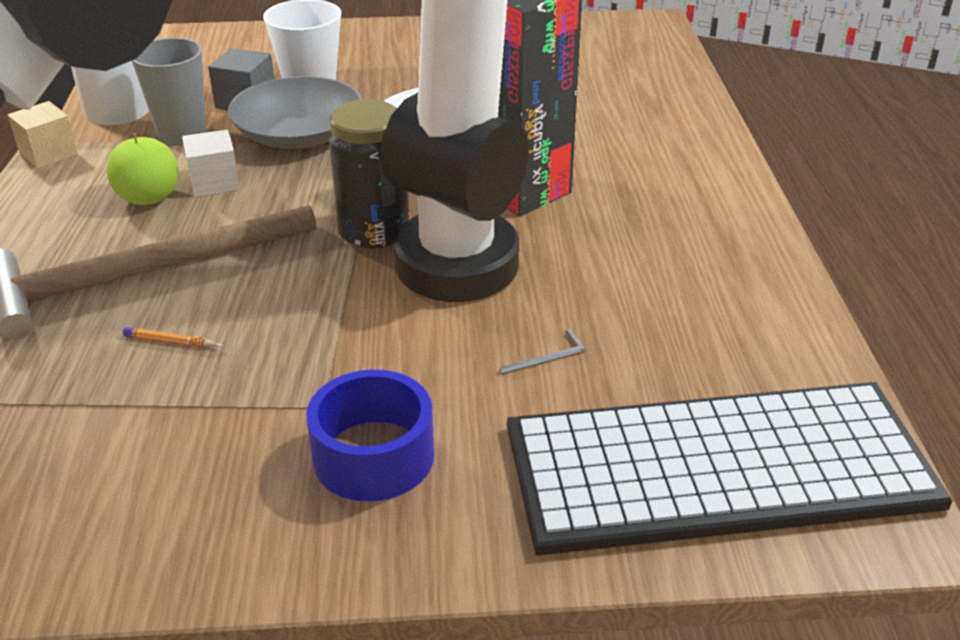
more remote of the hammer at pixel (134, 263) and pixel (848, 462) - the hammer at pixel (134, 263)
the cup at pixel (305, 43) depth (from camera) - 1.262 meters
sensor-to-jar at pixel (363, 175) distance - 0.985 meters
